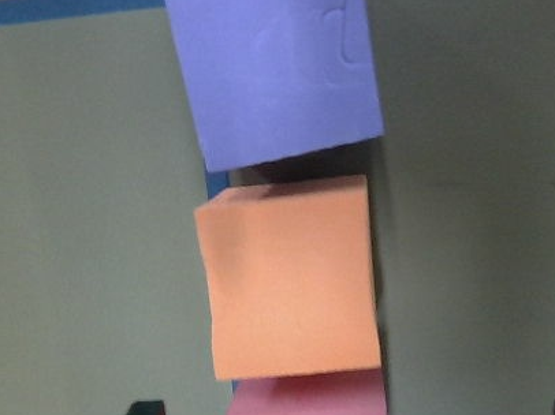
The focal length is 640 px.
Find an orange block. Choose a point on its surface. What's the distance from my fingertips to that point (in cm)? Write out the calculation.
Where the fingertips would meet: at (359, 412), depth ≈ 15.9 cm
Orange block: at (285, 246), depth ≈ 20.7 cm
Forward = object depth − fingertip depth = 20.7 − 15.9 = 4.8 cm
Right of the fingertips ≈ -2.1 cm
Down from the fingertips ≈ -4.2 cm
Straight-line distance = √(forward² + right² + down²) = √(4.8² + (-2.1)² + (-4.2)²) = 6.7 cm
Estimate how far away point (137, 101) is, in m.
0.259
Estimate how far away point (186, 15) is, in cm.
19.3
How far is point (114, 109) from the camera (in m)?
0.261
